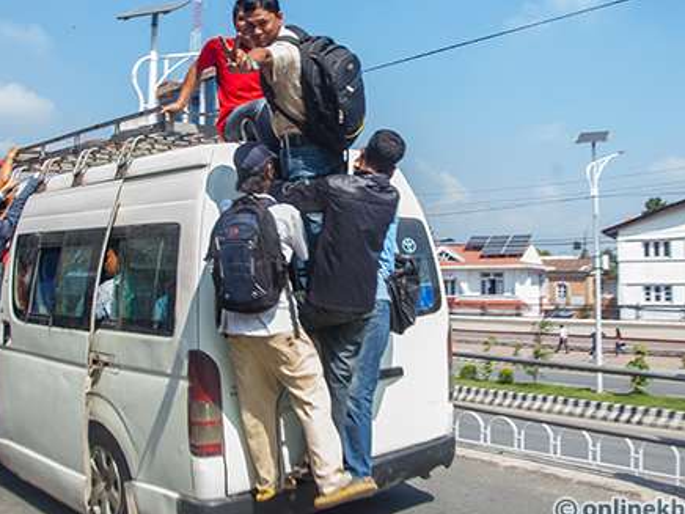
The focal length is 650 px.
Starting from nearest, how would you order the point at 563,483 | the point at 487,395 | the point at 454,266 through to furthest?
the point at 563,483 < the point at 487,395 < the point at 454,266

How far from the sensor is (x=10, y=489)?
17.1 feet

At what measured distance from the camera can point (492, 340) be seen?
27.6m

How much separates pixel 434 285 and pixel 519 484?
1.92 m

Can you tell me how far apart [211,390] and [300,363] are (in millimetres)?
486

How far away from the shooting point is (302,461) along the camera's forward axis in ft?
11.8

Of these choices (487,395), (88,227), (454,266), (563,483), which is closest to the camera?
(88,227)

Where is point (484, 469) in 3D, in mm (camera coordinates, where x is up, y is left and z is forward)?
(-1854, -1241, 5725)

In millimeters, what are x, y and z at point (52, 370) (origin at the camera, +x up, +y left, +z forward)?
(-771, 1977, 4361)

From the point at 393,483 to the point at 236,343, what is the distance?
1.46m

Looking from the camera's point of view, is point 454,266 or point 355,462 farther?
point 454,266

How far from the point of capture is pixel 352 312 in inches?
138

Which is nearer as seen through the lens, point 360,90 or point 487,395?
point 360,90

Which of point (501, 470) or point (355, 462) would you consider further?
point (501, 470)

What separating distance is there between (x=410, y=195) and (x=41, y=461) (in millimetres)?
3191

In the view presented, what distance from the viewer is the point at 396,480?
4.09 m

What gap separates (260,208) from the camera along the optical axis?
3365mm

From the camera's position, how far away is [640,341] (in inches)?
1581

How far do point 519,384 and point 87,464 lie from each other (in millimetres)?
23012

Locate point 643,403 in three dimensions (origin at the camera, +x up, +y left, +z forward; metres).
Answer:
(-4.62, -9.51, 20.84)

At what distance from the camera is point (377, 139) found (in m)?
3.88

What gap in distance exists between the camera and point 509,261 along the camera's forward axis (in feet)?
202

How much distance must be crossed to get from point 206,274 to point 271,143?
1067mm
